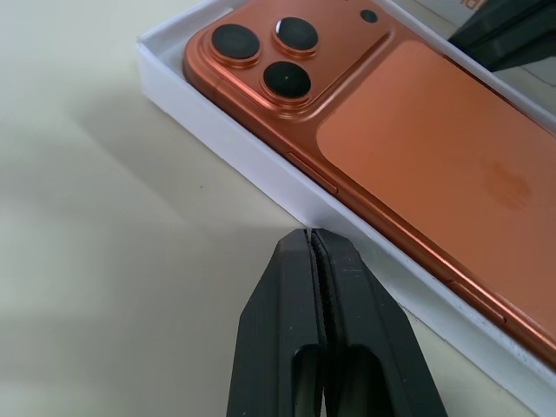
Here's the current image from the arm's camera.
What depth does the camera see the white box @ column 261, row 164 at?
9.5 cm, roughly.

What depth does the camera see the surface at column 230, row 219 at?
10.0 cm, roughly.

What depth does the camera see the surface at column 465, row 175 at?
9.5 cm, roughly.

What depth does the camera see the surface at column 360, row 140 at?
9.2 cm, roughly.

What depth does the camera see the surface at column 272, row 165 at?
9.2 cm, roughly.

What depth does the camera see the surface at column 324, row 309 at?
6.4 cm, roughly.

